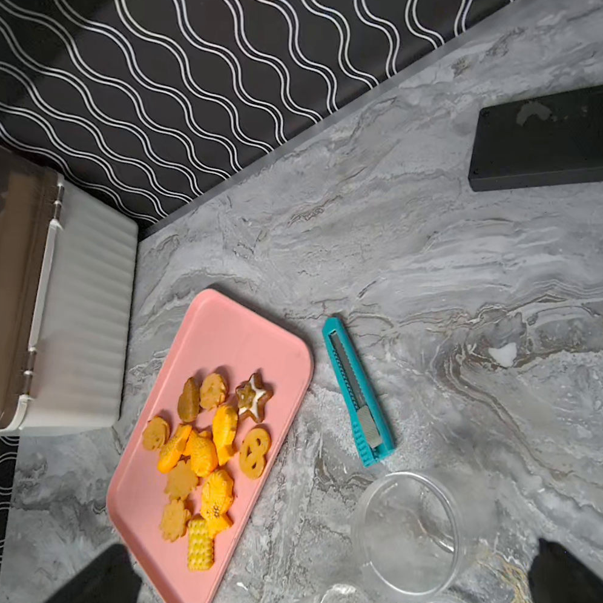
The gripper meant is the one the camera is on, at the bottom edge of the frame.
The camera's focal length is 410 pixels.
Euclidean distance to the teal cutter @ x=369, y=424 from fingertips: 11 inches.
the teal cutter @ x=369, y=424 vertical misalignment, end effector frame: Down: 6 inches.
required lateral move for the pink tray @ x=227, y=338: Left.
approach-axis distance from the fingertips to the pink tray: 15 inches.
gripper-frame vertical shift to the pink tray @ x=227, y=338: Down: 5 inches.
